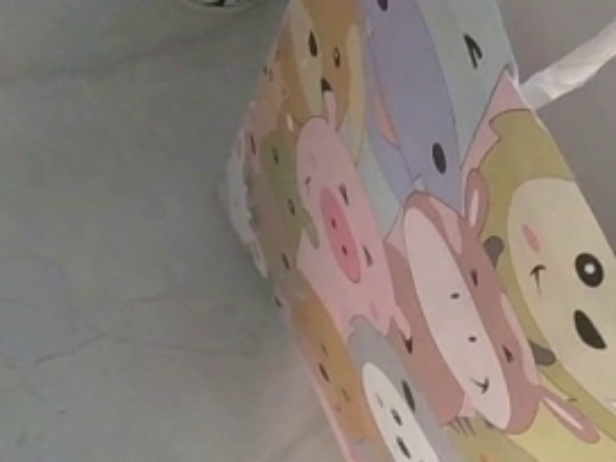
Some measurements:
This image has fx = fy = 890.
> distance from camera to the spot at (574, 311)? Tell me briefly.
Somewhere near 0.147 m.
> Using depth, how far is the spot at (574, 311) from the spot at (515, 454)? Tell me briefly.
The distance is about 0.059 m.
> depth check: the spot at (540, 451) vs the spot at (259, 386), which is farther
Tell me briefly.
The spot at (259, 386) is deeper.
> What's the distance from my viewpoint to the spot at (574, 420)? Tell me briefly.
The depth is 0.164 m.
